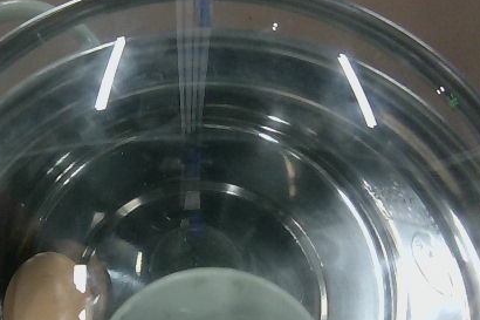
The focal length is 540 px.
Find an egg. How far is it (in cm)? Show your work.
Location: (47, 295)
Opposite edges: (2, 314), (89, 314)
Apparent size = 89 - 2 = 87 px
Actual size: about 4.1 cm
Depth = focal length * actual size / apparent size = 540 * 4.1 / 87 = 25.4 cm
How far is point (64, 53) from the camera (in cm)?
19.3
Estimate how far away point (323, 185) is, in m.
0.262
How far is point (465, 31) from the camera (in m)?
0.314
